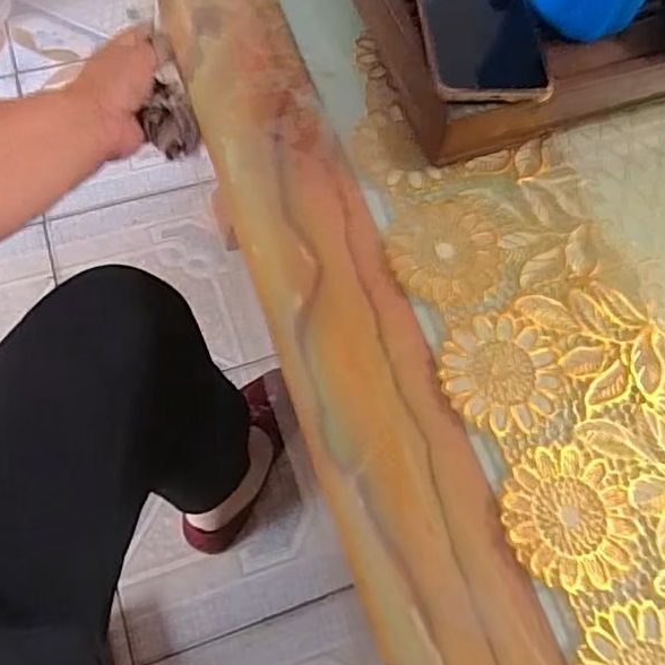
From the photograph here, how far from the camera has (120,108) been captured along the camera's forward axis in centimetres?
44.0

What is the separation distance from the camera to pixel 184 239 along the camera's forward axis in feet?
3.159

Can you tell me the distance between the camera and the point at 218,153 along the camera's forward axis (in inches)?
18.60

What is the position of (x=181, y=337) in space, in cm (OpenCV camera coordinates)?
(-12.8, 0.3, 55.0)

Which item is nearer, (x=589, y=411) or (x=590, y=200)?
(x=589, y=411)

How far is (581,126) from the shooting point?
49.1 centimetres

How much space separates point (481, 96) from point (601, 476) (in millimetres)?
244

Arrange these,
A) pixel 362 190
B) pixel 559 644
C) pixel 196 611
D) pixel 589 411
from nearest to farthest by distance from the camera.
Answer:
pixel 559 644, pixel 589 411, pixel 362 190, pixel 196 611

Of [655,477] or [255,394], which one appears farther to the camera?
[255,394]

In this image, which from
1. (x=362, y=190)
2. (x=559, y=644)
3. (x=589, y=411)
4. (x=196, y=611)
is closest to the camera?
(x=559, y=644)

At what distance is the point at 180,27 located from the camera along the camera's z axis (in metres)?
0.507

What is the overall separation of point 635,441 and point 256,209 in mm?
285

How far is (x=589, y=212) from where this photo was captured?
46.6 cm

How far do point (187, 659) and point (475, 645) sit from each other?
0.504 meters

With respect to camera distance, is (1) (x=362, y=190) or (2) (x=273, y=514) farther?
(2) (x=273, y=514)

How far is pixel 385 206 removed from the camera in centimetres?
45.4

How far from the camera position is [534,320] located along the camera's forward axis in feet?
1.417

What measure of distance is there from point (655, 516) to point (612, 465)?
0.034 m

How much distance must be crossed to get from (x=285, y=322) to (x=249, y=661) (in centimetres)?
50.7

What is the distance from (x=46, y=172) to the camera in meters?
0.397

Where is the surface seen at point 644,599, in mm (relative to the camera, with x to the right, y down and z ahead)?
(169, 144, 376)

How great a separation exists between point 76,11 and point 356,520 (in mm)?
1093

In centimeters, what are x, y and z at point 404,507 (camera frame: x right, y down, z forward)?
(4.0, 9.8, 38.1)
